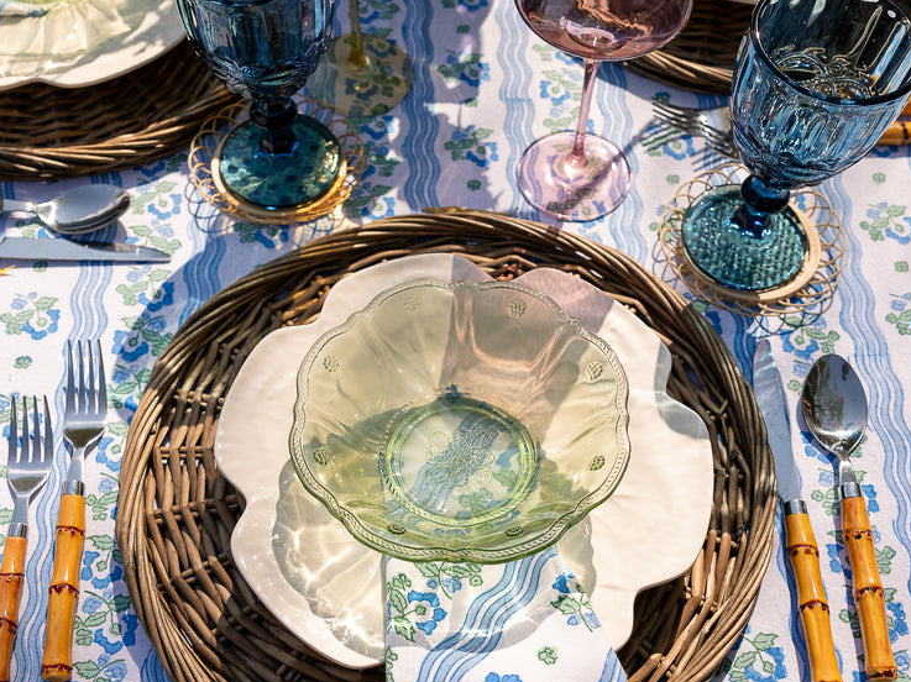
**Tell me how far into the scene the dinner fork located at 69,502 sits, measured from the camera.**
33.3 inches, roughly.

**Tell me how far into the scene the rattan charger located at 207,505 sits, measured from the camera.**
32.7 inches, roughly.

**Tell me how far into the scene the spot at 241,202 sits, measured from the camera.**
38.0 inches, roughly.

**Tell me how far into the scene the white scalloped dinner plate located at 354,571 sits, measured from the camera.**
32.0 inches, roughly.

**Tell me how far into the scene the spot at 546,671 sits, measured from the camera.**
30.8 inches, roughly.

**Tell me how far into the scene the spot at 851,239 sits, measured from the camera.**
38.1 inches, roughly.

